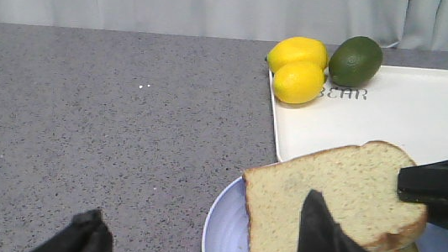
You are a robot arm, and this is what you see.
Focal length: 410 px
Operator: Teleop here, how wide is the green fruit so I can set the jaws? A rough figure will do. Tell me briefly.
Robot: The green fruit is approximately 64 mm in width.
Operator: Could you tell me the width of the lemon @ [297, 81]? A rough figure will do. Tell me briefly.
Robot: The real-world width of the lemon @ [297, 81] is close to 66 mm.
